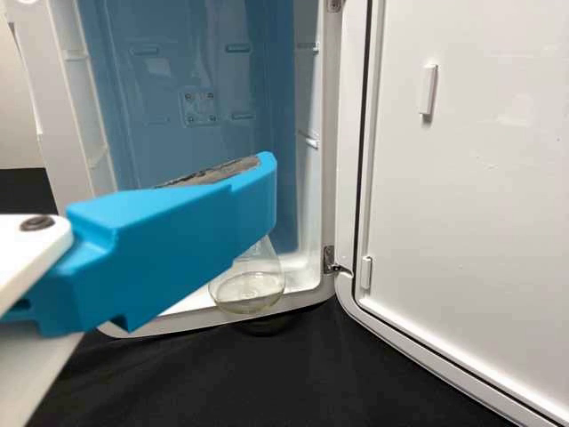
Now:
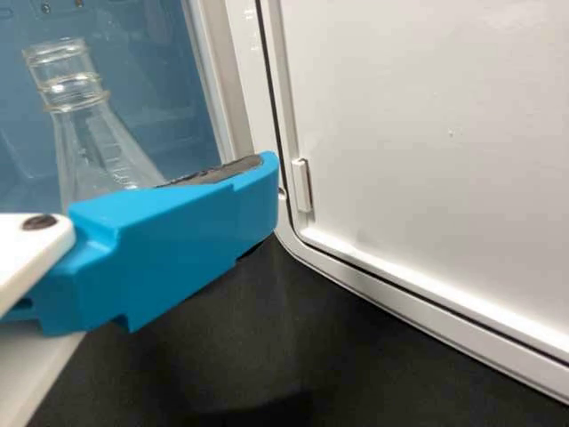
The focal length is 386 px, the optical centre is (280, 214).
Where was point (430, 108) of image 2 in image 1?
[452, 251]
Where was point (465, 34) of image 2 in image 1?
[472, 224]
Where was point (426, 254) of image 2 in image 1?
[443, 327]
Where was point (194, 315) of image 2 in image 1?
[285, 347]
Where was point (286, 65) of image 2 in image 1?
[368, 205]
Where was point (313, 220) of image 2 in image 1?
[368, 293]
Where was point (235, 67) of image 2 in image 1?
[332, 195]
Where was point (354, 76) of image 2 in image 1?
[410, 223]
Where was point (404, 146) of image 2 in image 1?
[436, 266]
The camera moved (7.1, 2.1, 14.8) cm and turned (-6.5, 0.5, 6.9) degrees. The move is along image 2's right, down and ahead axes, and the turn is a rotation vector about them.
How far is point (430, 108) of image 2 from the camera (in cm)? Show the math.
In image 1: (452, 251)
Lens distortion: small
Corrected for the turn = (452, 251) rotated by (6.5, -0.5, -6.9) degrees = (448, 187)
Shift in y = 187 − 108 = 79 px
Pixels from centre = 187 − 214 = -27 px
Depth = (focal length × move down − pixels from centre × move ahead) / shift = (386 × 2.1 − (-27) × 14.8) / 79 = (810.6 − (-399.6)) / 79 = 1210.2 / 79 = 15.3 cm
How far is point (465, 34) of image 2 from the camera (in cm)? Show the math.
In image 1: (472, 224)
Lens distortion: small
Corrected for the turn = (472, 224) rotated by (6.5, -0.5, -6.9) degrees = (466, 157)
Shift in y = 157 − 34 = 123 px
Pixels from centre = 157 − 214 = -57 px
Depth = (focal length × move down − pixels from centre × move ahead) / shift = (386 × 2.1 − (-57) × 14.8) / 123 = (810.6 − (-843.6)) / 123 = 1654.2 / 123 = 13.4 cm
